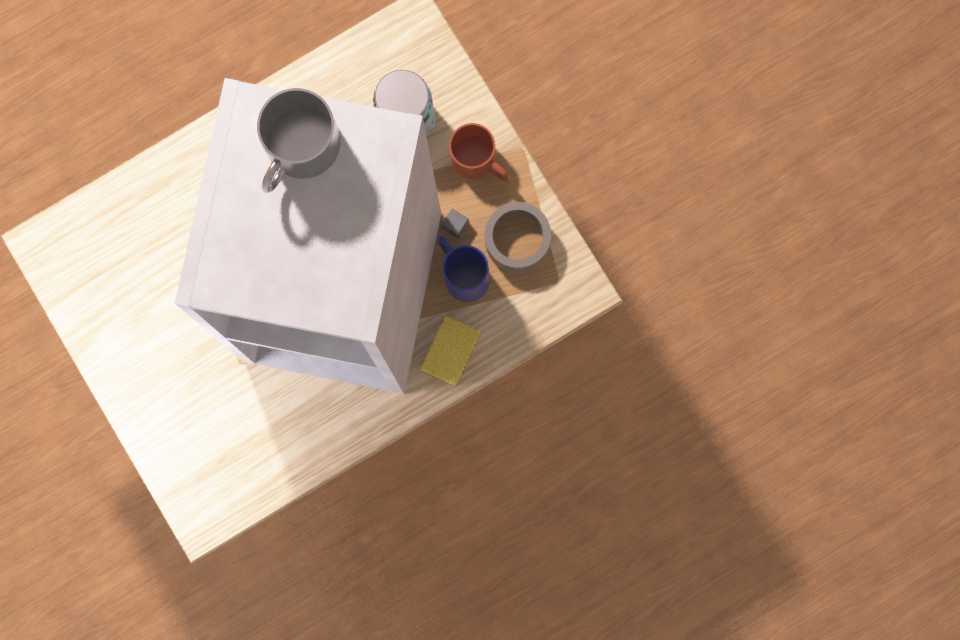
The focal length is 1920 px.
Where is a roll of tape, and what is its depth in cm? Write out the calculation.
Position in the image: (511, 212)
Edge pixels: (518, 202), (518, 272)
Size in pixels = 272 − 202 = 70 px
Physical size ≈ 10.6 cm
Depth = focal length × physical size / size in pixels = 1920 × 10.6 / 70 = 290.7 cm
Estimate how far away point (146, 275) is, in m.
2.918
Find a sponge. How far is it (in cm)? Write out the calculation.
Position in the image: (450, 350)
Edge pixels: (437, 378), (463, 323)
Size in pixels = √((463 − 437)² + (378 − 323)²) = 61 px
Physical size ≈ 9.2 cm
Depth = focal length × physical size / size in pixels = 1920 × 9.2 / 61 = 289.6 cm
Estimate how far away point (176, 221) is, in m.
2.928
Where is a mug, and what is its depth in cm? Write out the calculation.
Position in the image: (297, 136)
Edge pixels: (295, 88), (302, 178)
Size in pixels = √((302 − 295)² + (178 − 88)²) = 90 px
Physical size ≈ 10.8 cm
Depth = focal length × physical size / size in pixels = 1920 × 10.8 / 90 = 230.4 cm
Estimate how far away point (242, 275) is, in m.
2.303
